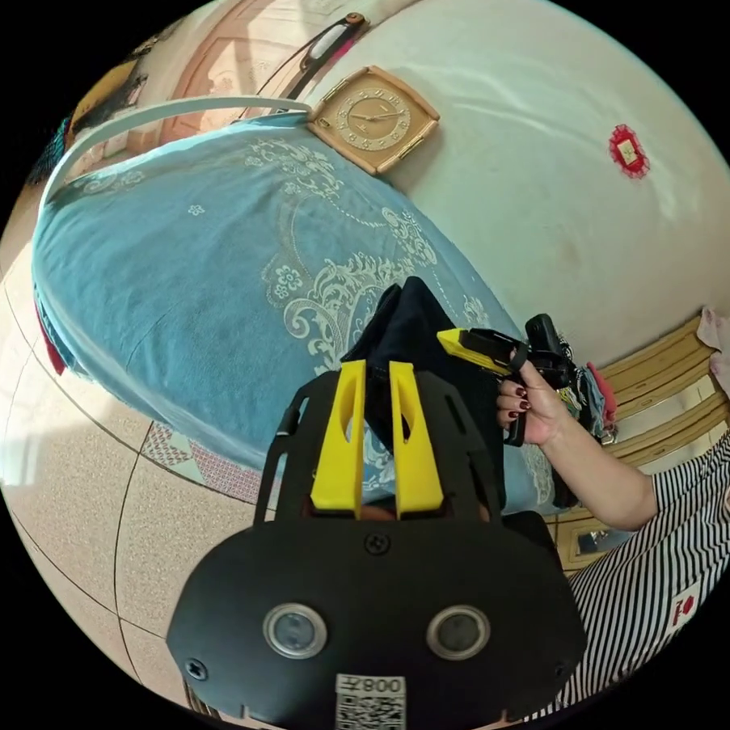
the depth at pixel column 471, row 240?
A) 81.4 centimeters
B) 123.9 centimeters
B) 123.9 centimeters
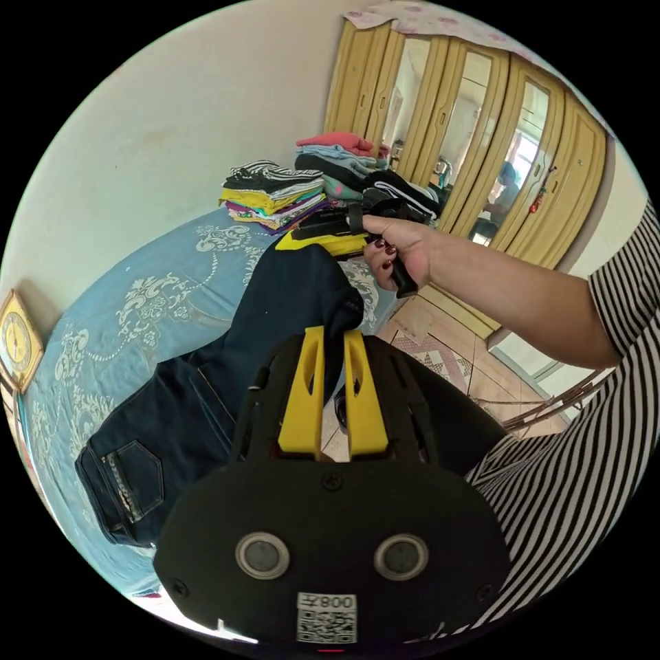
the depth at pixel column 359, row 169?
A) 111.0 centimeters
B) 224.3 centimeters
A) 111.0 centimeters
